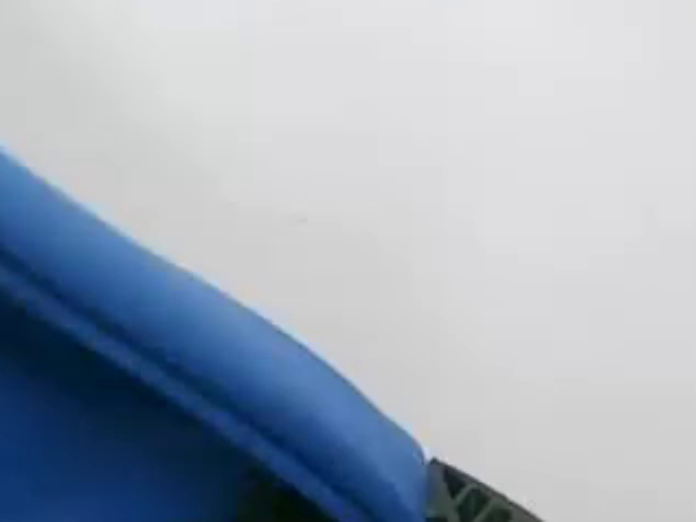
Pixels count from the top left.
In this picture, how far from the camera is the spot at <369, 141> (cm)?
47.8 centimeters
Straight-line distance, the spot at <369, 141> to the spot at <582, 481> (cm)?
22.0 centimeters
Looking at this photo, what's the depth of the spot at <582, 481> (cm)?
52.9 centimeters
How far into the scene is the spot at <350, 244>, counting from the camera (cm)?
50.3 centimeters
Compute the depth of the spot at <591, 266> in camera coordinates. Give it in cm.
47.8 centimeters
